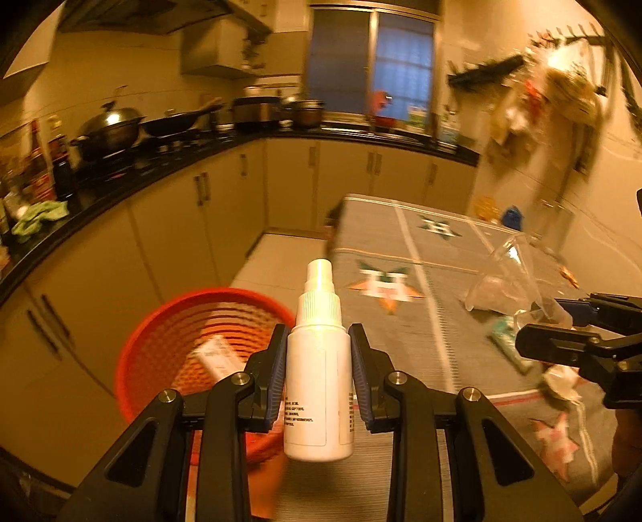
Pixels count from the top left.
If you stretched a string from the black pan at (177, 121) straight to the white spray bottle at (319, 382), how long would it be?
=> Close to 48.4 inches.
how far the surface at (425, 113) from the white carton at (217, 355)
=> It comes to 85.0 inches.
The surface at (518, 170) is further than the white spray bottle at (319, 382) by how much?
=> 29.9 inches.
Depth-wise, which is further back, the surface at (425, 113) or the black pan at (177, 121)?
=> The surface at (425, 113), by depth.
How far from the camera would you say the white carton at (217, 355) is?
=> Estimated at 10.9 inches.
